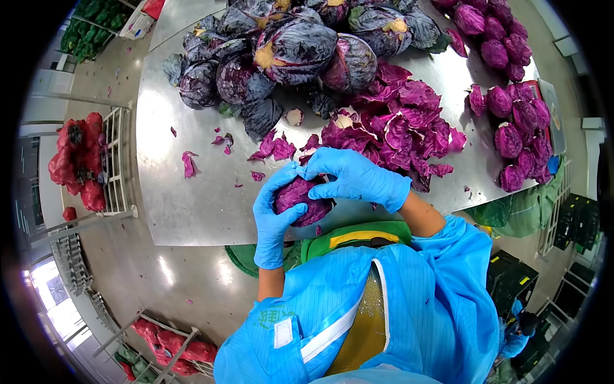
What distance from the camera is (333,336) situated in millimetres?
144

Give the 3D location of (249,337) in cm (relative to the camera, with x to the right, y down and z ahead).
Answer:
(-7.8, 18.4, 18.2)

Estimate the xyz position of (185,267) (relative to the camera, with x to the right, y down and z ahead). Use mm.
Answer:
(-1168, 725, 1424)

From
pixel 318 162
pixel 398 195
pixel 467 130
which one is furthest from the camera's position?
pixel 467 130

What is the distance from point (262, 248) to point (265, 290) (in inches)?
3.73

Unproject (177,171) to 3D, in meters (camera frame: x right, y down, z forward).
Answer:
(-0.386, -0.047, 0.463)

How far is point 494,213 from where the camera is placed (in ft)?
2.523

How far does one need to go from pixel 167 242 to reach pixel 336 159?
61.6cm

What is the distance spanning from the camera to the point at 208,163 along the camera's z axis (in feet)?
1.499

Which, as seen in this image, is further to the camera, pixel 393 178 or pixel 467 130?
pixel 467 130

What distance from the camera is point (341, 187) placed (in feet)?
0.918

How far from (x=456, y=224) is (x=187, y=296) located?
7.349ft

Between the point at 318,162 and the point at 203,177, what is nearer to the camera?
the point at 318,162

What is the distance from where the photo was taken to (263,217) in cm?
31.9

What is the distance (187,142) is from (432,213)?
593 mm

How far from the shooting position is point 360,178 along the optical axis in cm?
26.0

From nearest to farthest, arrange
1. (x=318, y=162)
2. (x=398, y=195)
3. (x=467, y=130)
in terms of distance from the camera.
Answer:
1. (x=398, y=195)
2. (x=318, y=162)
3. (x=467, y=130)

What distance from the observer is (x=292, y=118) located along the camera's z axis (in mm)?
426

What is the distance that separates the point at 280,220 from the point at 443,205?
1.334 feet

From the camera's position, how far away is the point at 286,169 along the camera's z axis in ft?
1.137

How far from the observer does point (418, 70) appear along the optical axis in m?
0.392

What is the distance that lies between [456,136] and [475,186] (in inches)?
6.32

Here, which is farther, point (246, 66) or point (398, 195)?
point (246, 66)
